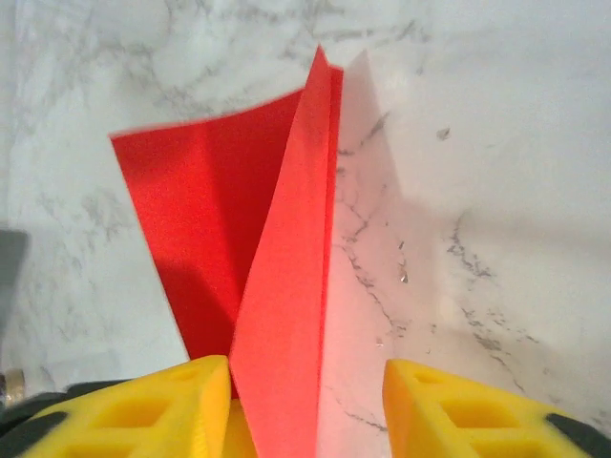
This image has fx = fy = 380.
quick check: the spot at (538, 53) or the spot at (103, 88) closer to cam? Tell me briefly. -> Closer: the spot at (538, 53)
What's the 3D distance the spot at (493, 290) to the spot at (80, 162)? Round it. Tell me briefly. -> About 33 cm apart.
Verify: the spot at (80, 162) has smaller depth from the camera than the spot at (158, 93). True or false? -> False
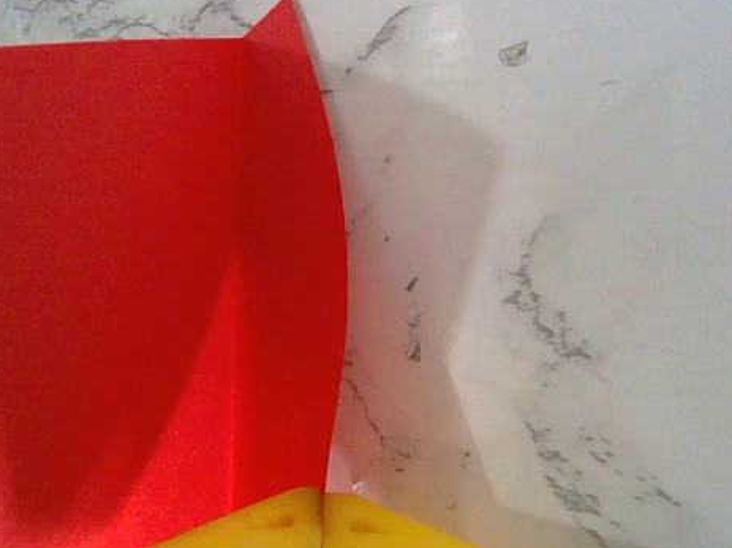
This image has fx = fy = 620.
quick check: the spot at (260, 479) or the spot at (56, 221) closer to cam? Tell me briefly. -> Closer: the spot at (56, 221)
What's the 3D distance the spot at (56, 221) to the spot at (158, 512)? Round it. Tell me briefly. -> About 5 cm apart.
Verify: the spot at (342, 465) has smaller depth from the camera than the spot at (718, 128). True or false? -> False
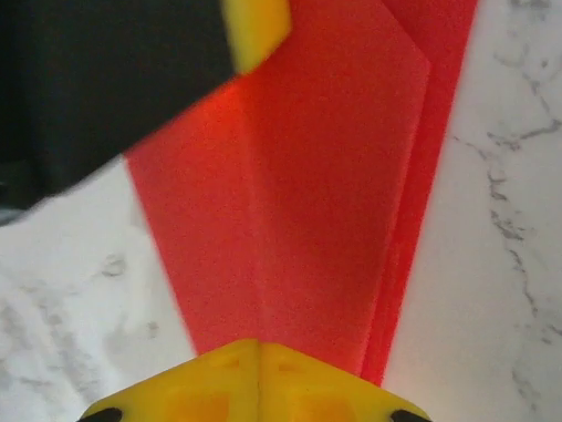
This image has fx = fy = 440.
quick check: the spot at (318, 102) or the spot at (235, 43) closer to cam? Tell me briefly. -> Closer: the spot at (235, 43)
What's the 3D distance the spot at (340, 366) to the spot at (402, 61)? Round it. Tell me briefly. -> About 7 cm apart.
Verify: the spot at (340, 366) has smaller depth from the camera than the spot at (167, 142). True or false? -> True
